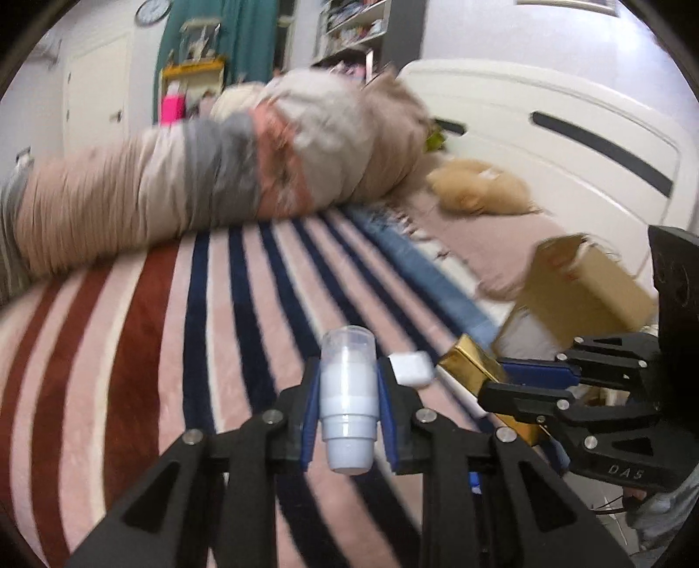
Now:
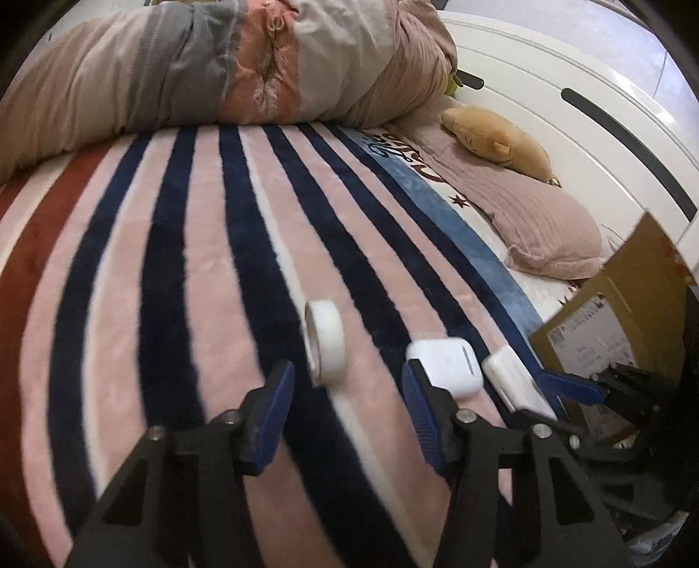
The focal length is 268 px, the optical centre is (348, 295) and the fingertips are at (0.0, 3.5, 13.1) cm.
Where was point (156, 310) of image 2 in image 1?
[248, 352]
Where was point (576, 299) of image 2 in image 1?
[512, 313]
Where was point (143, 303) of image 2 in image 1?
[240, 349]
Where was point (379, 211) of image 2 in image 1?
[376, 279]
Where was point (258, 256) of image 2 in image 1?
[301, 320]
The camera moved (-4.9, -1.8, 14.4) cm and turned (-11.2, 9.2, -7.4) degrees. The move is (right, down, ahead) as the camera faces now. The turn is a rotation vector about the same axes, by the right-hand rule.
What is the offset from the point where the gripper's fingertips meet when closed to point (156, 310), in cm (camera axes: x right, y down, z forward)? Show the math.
In image 1: (248, 352)
Lens distortion: too large to triangulate
Estimated depth: about 12.7 cm
Right of the camera: about -11.2 cm
Down from the camera: about 0.9 cm
Offset = (right, down, depth) - fingertips = (-11.2, 0.9, 12.7) - (0.0, 3.5, 13.1) = (-11.2, -2.6, -0.4) cm
Is that point where the fingertips would close? no
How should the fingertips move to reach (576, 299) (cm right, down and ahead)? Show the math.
In image 1: (512, 313)
Lens distortion: too large to triangulate
Estimated depth: about 17.2 cm
Right of the camera: about 20.1 cm
Down from the camera: about 0.3 cm
Offset = (right, down, depth) - fingertips = (20.1, 0.3, 17.2) - (0.0, 3.5, 13.1) = (20.1, -3.2, 4.1) cm
Is that point where the fingertips would close? no
